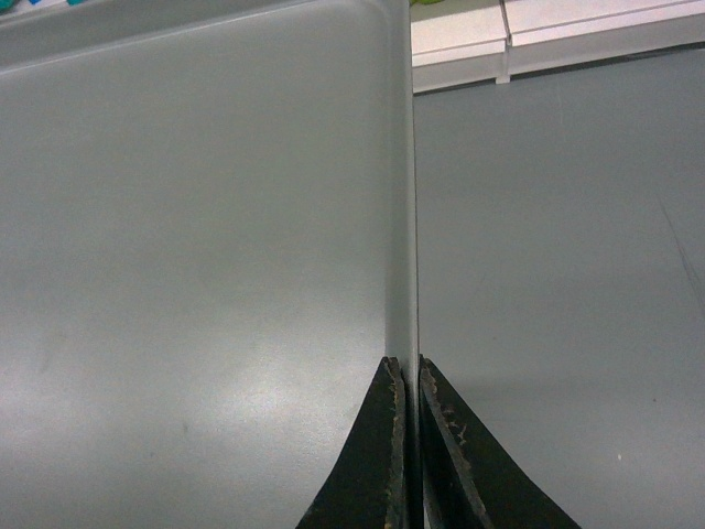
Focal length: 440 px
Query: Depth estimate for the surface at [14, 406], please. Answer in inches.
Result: 5.0 inches
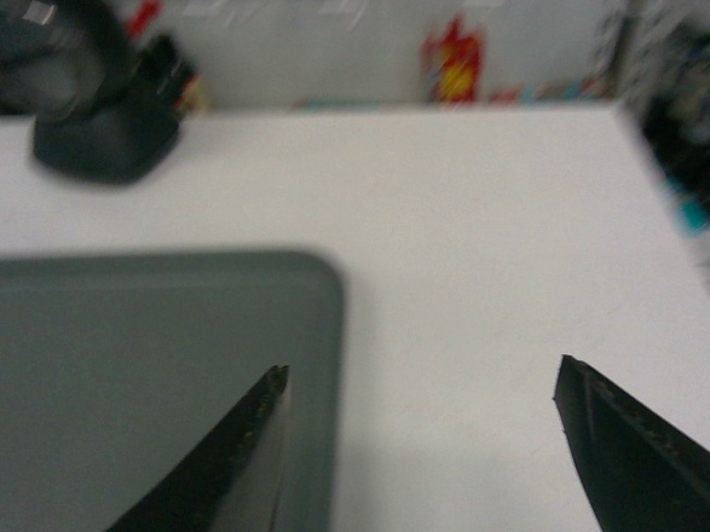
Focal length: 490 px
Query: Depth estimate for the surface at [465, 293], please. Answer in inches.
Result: 10.1 inches
